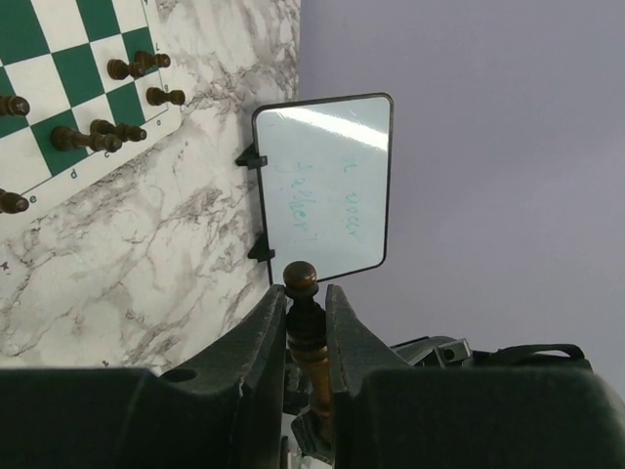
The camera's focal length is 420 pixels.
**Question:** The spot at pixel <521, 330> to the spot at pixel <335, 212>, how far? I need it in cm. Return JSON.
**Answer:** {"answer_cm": 47.5}

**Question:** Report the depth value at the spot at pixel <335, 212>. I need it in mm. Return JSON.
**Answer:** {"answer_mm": 667}

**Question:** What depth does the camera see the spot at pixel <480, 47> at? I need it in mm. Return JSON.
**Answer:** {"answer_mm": 709}

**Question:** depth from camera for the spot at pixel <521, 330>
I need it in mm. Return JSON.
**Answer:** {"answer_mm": 829}

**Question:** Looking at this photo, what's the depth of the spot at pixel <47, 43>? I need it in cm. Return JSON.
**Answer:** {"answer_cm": 28.5}

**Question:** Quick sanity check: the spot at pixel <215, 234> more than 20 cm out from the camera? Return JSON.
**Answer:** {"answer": true}

